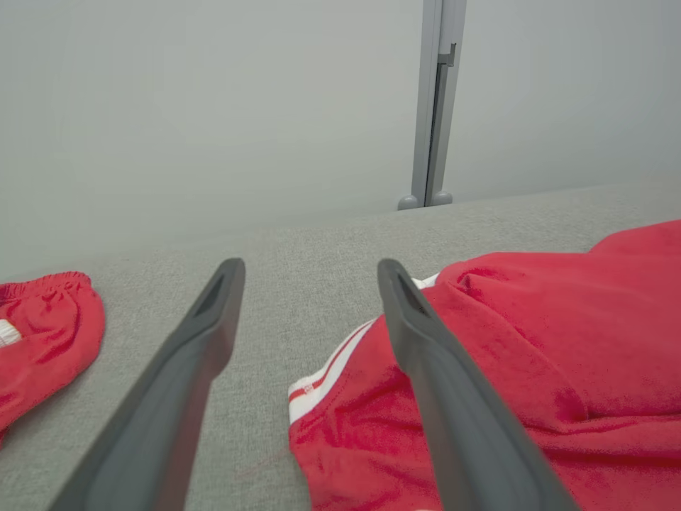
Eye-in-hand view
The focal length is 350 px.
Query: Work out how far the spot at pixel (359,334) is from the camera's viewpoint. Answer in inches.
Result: 7.6 in
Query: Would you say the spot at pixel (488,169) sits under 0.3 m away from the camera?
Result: no
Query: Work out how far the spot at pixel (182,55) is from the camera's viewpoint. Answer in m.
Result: 0.496 m
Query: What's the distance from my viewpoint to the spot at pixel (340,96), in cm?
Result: 56.8 cm
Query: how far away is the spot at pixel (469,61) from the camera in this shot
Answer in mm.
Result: 570 mm
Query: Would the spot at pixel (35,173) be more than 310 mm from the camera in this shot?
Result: yes
